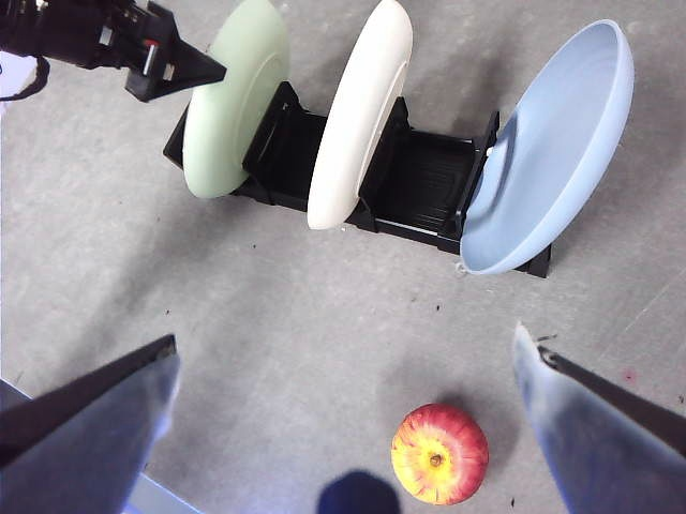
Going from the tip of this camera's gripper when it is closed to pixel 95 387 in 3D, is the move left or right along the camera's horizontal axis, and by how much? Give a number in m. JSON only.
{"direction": "left", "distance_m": 0.050}

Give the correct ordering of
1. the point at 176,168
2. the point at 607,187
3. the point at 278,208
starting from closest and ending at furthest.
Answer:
the point at 607,187 < the point at 278,208 < the point at 176,168

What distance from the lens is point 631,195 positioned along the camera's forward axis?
1.387 ft

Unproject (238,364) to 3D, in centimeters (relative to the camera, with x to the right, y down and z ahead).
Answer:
(-11.4, 11.0, 48.7)

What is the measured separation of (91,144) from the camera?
67.5cm

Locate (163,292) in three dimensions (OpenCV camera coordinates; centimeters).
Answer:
(-21.3, 4.2, 54.8)

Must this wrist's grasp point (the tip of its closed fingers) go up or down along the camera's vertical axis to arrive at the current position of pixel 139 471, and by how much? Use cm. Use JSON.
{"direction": "down", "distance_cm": 2.2}

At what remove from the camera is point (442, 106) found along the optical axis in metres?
0.519

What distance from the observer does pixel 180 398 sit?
1.623ft

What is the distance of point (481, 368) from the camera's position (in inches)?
16.34

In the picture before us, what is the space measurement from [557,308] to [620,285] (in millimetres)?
52

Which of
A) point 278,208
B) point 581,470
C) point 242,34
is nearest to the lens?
point 581,470

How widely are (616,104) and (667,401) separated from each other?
234 millimetres

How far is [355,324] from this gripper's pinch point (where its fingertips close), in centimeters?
33.3

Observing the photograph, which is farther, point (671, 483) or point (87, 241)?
point (87, 241)

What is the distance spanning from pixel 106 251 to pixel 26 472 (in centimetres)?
58.3

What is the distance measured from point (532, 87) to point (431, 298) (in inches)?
8.01

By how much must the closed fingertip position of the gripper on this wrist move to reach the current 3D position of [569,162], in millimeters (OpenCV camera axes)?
(138, -85, 173)

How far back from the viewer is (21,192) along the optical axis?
68.7 centimetres

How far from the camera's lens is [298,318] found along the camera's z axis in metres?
0.484

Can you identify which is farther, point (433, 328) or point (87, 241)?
point (87, 241)

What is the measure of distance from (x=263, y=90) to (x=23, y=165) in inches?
18.18

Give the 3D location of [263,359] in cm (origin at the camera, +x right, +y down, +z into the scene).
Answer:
(-8.8, 10.4, 48.1)

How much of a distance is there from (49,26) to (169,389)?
0.313 meters

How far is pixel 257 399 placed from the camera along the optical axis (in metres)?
0.468

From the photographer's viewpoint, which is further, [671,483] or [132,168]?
[132,168]

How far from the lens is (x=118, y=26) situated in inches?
13.53
